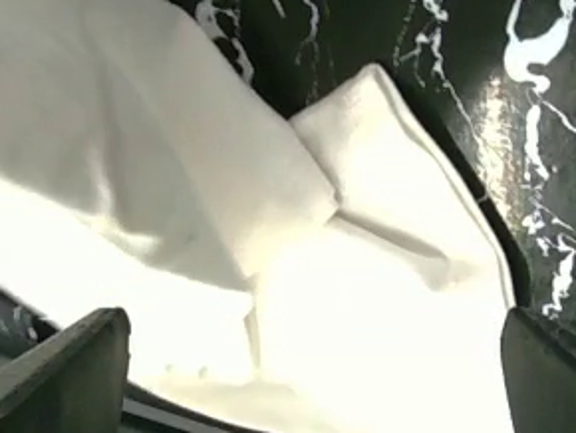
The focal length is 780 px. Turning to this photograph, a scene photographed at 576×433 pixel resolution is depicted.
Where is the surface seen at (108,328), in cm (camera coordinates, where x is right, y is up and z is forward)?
(-3.2, -2.0, 13.8)

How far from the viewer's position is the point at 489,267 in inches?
11.17

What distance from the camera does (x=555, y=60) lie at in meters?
0.24

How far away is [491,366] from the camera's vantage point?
0.985ft

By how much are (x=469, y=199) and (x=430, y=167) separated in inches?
0.73

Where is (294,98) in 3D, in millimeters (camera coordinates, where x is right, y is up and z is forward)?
(3, 46, 307)

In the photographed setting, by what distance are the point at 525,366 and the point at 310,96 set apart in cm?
18.7

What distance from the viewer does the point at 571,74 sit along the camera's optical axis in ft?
0.80

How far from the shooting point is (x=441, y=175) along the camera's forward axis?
0.926ft

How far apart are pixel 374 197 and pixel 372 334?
6.3 centimetres

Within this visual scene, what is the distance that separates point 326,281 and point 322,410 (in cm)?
7.0

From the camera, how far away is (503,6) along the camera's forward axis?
24.7 cm

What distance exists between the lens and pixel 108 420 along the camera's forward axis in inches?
5.37

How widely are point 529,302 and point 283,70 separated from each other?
0.13m

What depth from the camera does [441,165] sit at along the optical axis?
0.921 feet

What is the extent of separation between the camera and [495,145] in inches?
10.50

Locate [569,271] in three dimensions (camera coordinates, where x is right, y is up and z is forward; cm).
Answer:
(9.9, -1.9, 26.9)

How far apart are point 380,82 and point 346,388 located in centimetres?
14.2
